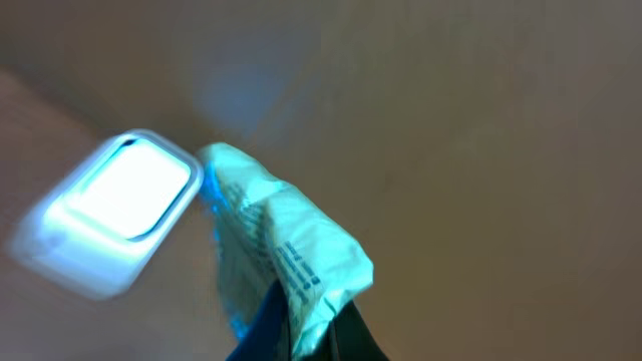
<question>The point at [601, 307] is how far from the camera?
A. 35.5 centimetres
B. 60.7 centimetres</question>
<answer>A</answer>
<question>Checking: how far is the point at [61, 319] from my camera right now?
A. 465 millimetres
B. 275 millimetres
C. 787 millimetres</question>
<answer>B</answer>
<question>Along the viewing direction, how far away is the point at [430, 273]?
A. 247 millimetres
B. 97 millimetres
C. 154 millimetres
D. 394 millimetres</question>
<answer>D</answer>
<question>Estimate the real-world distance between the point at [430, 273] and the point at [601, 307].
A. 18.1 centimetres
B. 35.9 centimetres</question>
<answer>A</answer>
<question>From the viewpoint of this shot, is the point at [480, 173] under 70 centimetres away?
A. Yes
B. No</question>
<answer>A</answer>
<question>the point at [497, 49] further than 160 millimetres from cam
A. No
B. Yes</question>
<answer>B</answer>
